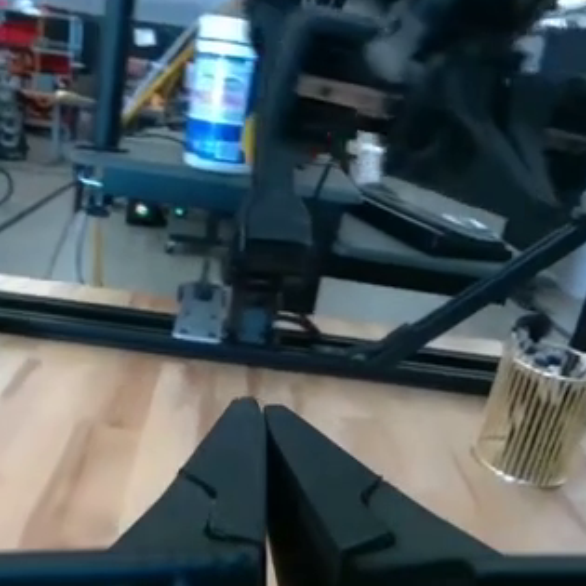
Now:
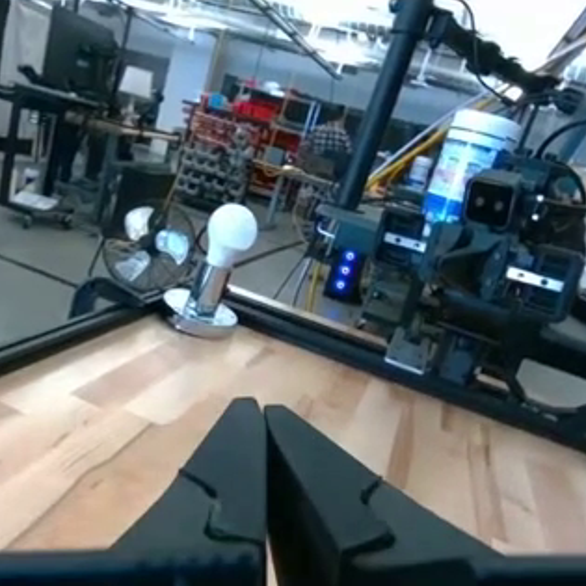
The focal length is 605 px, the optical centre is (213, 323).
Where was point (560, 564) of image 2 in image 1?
on the gripper
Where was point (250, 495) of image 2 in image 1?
on the gripper
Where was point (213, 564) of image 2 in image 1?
on the gripper
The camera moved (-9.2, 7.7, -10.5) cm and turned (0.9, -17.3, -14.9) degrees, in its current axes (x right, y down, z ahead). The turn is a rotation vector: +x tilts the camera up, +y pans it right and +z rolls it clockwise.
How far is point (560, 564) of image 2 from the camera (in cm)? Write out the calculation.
Match in image 1: it moves with the camera, so can't triangulate
Estimated depth ≈ 3.7 cm
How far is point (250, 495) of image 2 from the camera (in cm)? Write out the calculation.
Match in image 1: it moves with the camera, so can't triangulate
Estimated depth ≈ 7.0 cm
